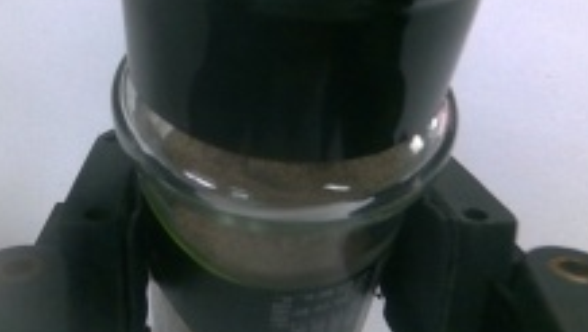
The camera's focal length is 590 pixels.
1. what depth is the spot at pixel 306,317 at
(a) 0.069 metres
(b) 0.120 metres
(a)
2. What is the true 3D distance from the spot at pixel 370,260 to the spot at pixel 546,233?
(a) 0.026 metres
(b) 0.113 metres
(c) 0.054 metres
(b)
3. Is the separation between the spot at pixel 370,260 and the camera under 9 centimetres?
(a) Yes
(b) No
(a)
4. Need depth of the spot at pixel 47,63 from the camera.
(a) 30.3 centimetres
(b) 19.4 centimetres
(b)
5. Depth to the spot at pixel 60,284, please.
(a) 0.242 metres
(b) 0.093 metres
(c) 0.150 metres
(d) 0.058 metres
(d)
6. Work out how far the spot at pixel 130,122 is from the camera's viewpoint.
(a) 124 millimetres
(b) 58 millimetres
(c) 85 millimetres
(b)
